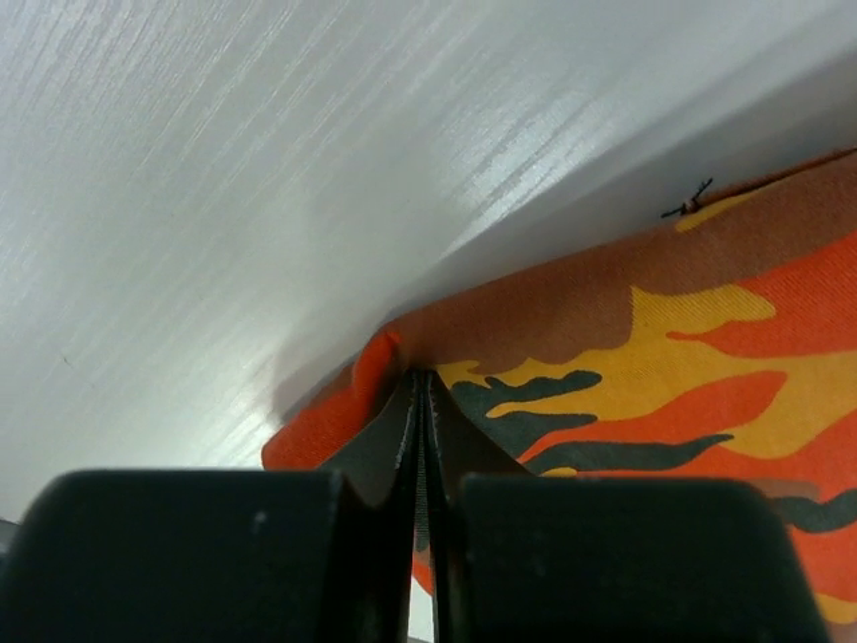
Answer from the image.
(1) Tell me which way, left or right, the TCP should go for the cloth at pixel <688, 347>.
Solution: My answer: right.
